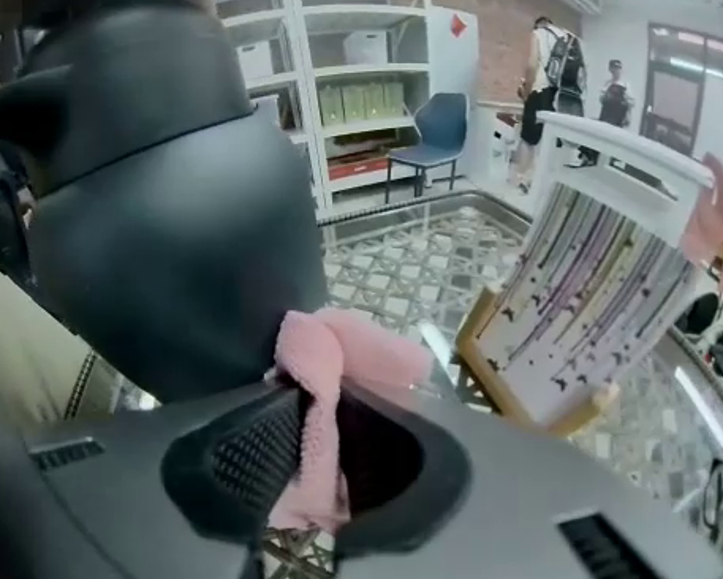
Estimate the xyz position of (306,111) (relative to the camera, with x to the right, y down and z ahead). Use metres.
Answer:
(-0.330, -1.158, 1.278)

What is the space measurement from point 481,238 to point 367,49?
1777 mm

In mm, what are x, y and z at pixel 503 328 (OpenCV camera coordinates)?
(96, 27, 154)

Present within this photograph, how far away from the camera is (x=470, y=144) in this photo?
205.3 centimetres

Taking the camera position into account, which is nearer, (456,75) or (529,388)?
(529,388)

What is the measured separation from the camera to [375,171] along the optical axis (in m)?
1.868

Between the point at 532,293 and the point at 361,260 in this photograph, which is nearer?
the point at 532,293

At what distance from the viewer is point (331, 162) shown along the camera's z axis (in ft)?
6.187

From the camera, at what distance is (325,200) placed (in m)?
1.773

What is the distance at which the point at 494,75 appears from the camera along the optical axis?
6.723 feet

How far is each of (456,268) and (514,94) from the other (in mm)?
3680

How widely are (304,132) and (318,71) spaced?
422 mm

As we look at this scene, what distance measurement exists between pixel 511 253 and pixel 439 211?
0.130 m

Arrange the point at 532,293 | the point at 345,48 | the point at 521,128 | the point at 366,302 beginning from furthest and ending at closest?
the point at 521,128
the point at 345,48
the point at 366,302
the point at 532,293

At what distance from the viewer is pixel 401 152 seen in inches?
57.74

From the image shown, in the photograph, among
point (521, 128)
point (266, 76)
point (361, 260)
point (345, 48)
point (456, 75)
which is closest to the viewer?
point (361, 260)

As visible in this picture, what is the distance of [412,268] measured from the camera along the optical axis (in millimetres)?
278

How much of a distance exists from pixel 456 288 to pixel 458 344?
0.270 feet

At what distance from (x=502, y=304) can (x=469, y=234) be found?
0.192 metres

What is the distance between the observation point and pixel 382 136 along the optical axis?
206.5 centimetres

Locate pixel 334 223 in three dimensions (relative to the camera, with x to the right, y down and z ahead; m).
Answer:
(-0.039, -0.097, 0.343)

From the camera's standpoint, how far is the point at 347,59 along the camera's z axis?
1.304 metres

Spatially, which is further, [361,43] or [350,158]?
[350,158]
